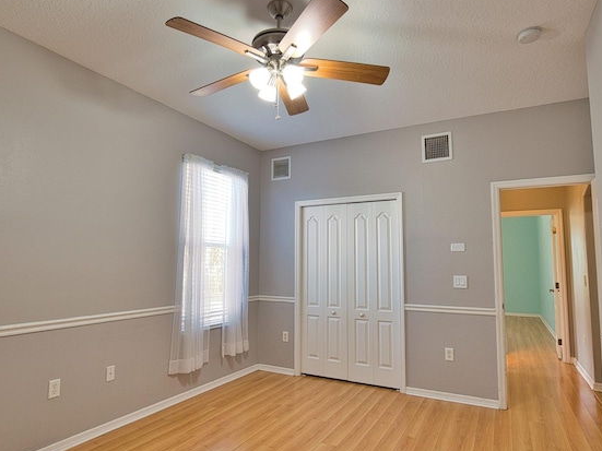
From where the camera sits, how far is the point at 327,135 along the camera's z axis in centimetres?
452

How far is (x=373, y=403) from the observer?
12.1 feet

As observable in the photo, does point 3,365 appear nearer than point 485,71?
Yes

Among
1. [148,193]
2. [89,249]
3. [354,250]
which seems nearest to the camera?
[89,249]

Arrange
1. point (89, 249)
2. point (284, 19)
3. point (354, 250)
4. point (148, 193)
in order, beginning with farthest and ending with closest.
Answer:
point (354, 250) → point (148, 193) → point (89, 249) → point (284, 19)

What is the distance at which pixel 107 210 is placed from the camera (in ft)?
10.0

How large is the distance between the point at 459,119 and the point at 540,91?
30.3 inches

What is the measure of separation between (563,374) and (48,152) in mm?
5819

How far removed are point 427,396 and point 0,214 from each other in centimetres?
401

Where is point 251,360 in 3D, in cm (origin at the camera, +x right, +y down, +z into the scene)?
(-62, 171, 471)

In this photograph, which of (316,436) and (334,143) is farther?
(334,143)

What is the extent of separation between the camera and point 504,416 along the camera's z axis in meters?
3.38

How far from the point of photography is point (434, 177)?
4051 mm

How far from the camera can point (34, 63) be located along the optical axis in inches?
102

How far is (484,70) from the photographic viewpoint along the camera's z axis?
2.99 m

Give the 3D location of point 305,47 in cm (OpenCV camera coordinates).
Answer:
(2, -98, 206)

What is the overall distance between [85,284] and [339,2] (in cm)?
262

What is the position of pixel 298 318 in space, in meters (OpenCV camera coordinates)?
(-0.03, 1.16, 4.66)

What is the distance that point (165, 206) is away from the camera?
3.59 metres

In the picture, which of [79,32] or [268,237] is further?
[268,237]

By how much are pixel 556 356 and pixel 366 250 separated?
343 centimetres

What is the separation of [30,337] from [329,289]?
2988mm

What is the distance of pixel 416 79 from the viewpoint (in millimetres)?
3126
